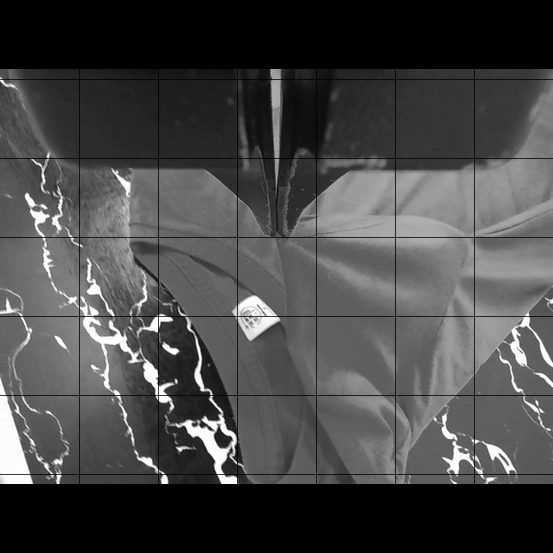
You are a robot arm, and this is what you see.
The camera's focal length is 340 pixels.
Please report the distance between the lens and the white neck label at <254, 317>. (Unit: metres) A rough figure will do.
0.24m
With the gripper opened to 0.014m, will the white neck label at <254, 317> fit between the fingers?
No
